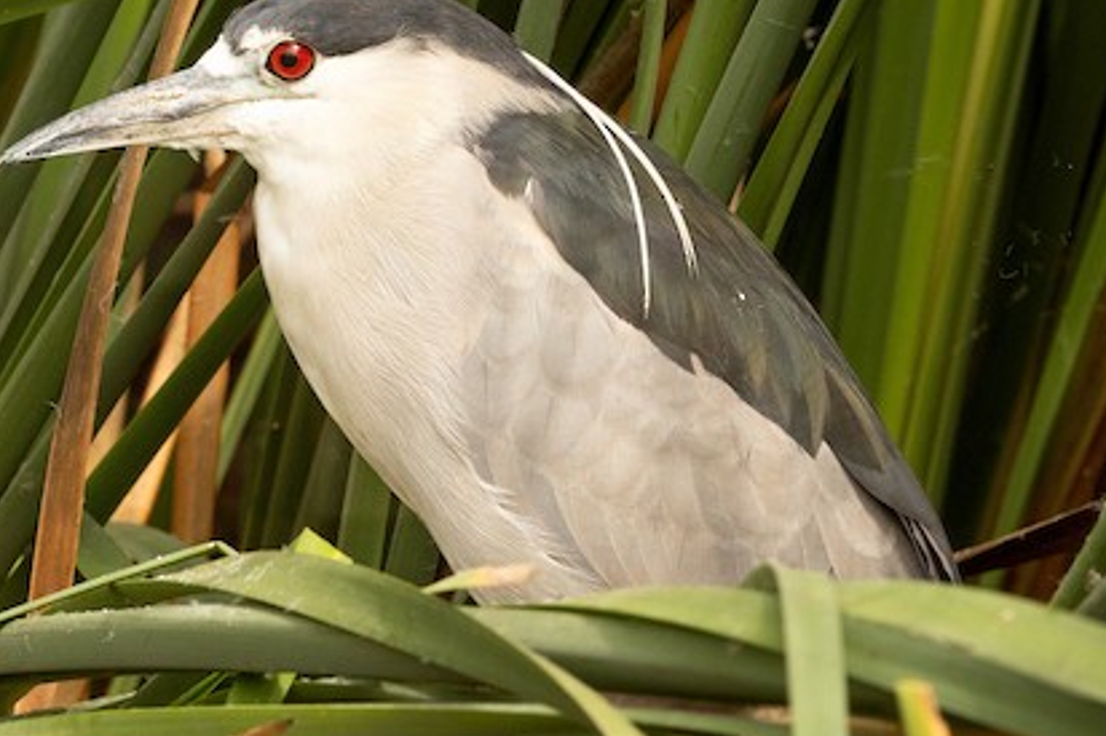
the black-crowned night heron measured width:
0.13 m.
